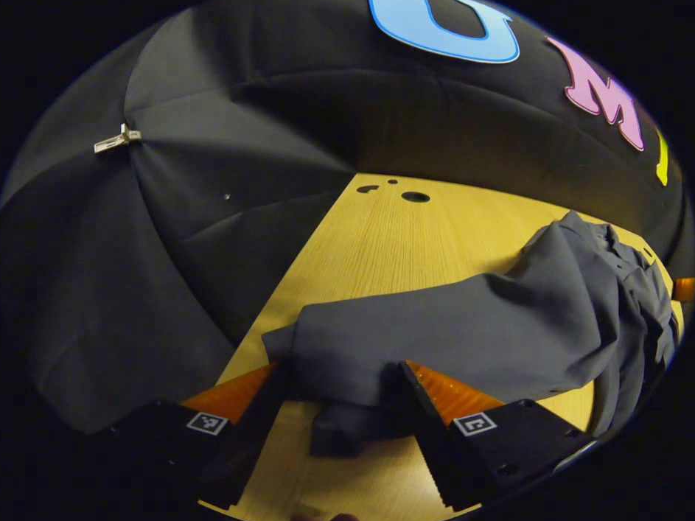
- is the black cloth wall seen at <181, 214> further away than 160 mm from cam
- yes
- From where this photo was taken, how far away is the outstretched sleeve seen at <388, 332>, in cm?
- Seen from the camera, the outstretched sleeve seen at <388, 332> lies at a depth of 16.0 cm.
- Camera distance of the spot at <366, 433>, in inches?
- The distance from the camera to the spot at <366, 433> is 4.1 in.
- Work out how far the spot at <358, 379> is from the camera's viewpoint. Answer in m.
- The z-distance from the camera to the spot at <358, 379> is 0.132 m.
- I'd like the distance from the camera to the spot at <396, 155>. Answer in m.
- The z-distance from the camera to the spot at <396, 155> is 0.458 m.
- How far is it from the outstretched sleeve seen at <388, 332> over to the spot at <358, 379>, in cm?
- In the real scene, the outstretched sleeve seen at <388, 332> and the spot at <358, 379> are separated by 4.4 cm, point to point.
